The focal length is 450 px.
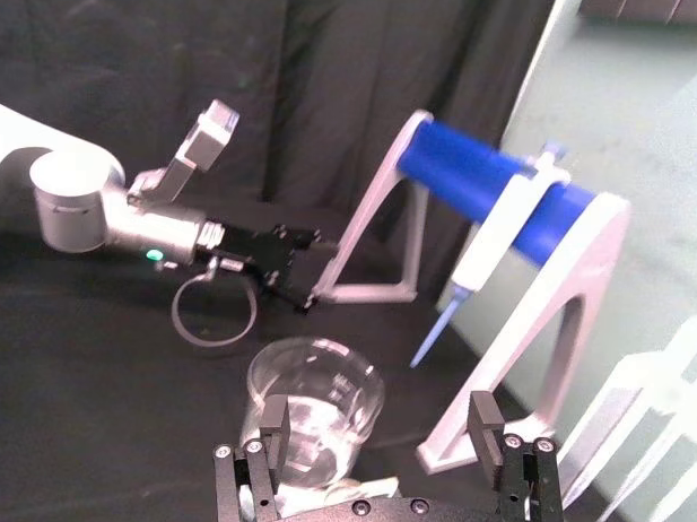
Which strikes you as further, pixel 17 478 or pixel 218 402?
pixel 218 402

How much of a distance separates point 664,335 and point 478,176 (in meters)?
0.467

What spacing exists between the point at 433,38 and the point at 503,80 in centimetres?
16.8

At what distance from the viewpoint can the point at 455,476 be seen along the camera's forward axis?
1.399ft

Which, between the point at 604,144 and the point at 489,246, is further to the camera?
the point at 604,144

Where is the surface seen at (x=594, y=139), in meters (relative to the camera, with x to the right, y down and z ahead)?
(0.435, -0.215, 0.783)

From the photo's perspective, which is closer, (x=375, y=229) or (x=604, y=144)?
(x=604, y=144)

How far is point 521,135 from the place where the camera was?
929mm

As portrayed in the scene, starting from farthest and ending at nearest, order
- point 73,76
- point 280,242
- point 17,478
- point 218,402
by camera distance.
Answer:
point 73,76, point 280,242, point 218,402, point 17,478

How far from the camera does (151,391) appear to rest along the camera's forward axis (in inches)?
16.44

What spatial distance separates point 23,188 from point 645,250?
2.758ft

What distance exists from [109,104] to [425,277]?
0.769 m

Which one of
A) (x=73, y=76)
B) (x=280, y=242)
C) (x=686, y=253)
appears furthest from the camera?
(x=73, y=76)

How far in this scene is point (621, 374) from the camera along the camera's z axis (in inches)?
11.96

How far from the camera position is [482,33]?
85.2 cm

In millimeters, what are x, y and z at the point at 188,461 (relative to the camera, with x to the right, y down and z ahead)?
(-133, 167, 366)

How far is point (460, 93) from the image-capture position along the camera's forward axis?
90.1cm

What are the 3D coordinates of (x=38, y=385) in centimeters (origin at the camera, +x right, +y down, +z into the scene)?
(-27.5, 11.1, 39.0)

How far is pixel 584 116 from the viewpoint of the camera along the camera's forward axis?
2.633 feet

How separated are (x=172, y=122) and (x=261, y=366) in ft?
2.063

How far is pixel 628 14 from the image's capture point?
2.358ft

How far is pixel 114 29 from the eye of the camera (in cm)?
70.1

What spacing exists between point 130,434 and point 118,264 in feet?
0.912
